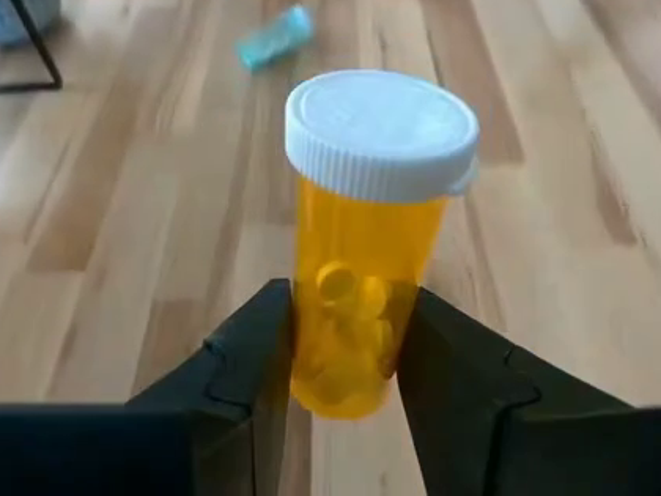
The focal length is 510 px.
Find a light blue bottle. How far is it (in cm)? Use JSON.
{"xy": [274, 37], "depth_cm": 40.4}
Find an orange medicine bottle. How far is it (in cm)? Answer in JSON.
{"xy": [359, 284], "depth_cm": 8.1}
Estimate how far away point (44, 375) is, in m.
0.26
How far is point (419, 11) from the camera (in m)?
0.43
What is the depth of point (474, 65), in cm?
38.2
